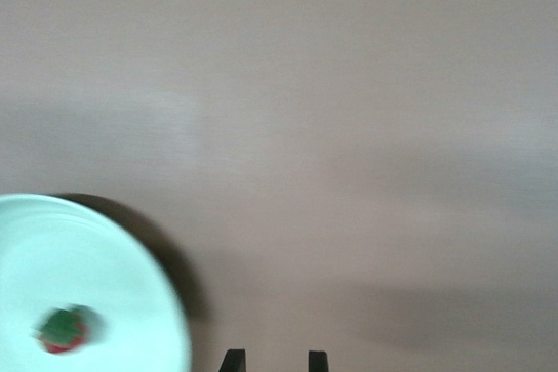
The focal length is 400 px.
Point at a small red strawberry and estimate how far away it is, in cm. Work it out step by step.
Location: (64, 331)
Edge pixels: (55, 311), (68, 349)
Span in the image = √((68 − 55)² + (349 − 311)²) = 40 px
Real span ≈ 2.9 cm
Distance = focal length × real span / span in the image = 400 × 2.9 / 40 = 29.0 cm
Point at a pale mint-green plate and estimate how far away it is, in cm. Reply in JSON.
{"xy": [45, 253], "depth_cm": 28.3}
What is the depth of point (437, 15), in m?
0.228
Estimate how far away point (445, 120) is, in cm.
23.9
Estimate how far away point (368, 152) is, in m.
0.248
